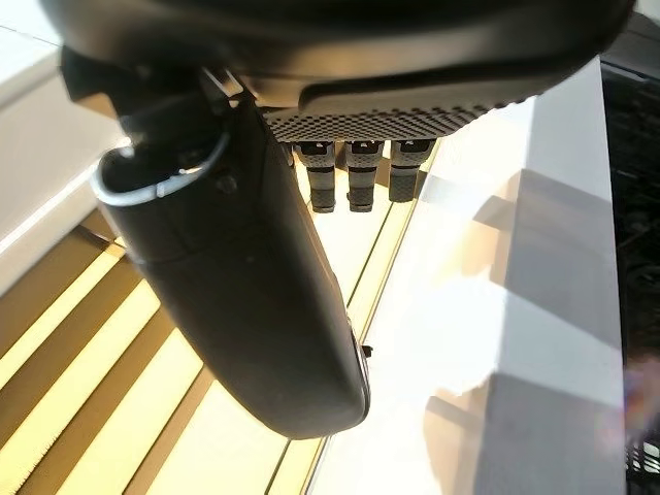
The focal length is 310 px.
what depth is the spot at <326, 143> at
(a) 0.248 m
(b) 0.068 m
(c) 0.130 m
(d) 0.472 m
c

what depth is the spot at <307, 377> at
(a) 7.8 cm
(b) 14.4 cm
a

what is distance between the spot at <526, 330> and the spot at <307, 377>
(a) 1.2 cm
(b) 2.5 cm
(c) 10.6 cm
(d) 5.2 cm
c

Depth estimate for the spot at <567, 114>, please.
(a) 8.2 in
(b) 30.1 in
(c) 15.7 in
a

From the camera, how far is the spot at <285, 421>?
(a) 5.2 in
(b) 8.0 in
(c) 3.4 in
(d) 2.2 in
c

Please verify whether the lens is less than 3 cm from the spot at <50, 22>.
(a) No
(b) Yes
a

